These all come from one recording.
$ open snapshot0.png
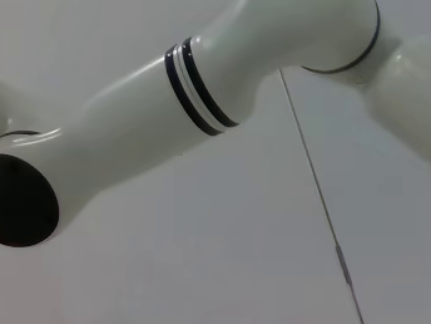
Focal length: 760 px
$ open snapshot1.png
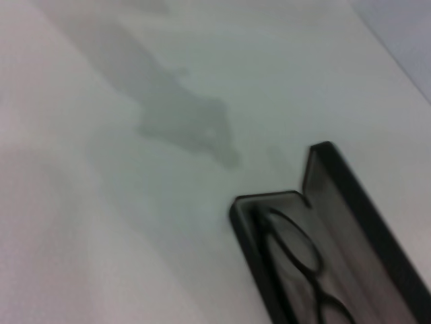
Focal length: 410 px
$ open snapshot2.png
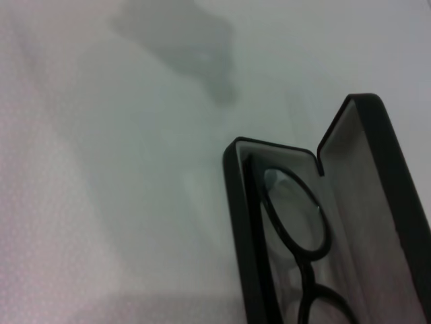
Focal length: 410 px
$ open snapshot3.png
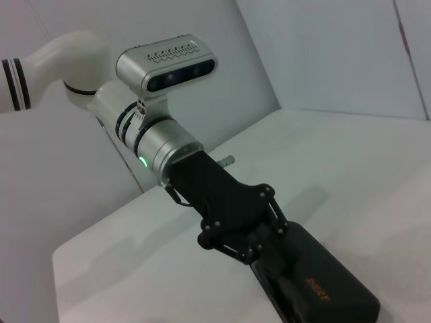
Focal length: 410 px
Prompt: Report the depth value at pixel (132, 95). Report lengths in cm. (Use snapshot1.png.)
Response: 36.3

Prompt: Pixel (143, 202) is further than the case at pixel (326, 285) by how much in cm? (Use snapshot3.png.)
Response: 45.7

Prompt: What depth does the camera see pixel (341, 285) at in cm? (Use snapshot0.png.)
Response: 85.7

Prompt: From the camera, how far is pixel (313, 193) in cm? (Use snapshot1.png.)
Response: 29.4

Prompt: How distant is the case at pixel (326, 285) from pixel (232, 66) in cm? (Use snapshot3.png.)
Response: 64.1

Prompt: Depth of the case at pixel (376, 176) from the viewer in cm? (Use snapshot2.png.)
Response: 19.1

